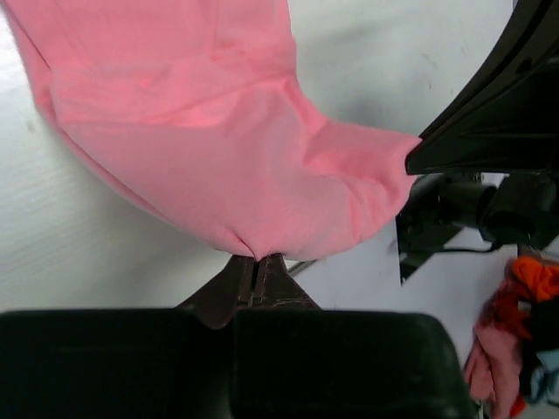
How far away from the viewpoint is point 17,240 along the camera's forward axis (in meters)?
0.22

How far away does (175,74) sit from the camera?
0.791 ft

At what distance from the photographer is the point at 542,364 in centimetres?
60.5

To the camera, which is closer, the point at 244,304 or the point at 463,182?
the point at 244,304

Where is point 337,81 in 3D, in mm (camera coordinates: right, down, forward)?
(66, -133, 347)

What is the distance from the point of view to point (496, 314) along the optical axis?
0.65m

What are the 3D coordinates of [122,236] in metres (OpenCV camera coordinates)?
(-0.112, 0.017, 0.256)

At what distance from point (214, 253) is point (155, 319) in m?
0.27

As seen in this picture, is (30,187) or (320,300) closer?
(30,187)

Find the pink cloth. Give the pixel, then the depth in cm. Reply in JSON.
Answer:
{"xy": [219, 139], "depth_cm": 24.8}

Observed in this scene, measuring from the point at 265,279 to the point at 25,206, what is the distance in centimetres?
19.8

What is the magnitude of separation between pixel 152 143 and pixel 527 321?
0.71m

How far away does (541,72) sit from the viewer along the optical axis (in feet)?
0.57

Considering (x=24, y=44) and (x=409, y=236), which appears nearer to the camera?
(x=24, y=44)

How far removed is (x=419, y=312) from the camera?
0.52 metres

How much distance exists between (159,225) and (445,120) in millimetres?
215

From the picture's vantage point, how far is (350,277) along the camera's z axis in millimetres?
408

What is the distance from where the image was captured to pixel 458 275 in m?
0.57
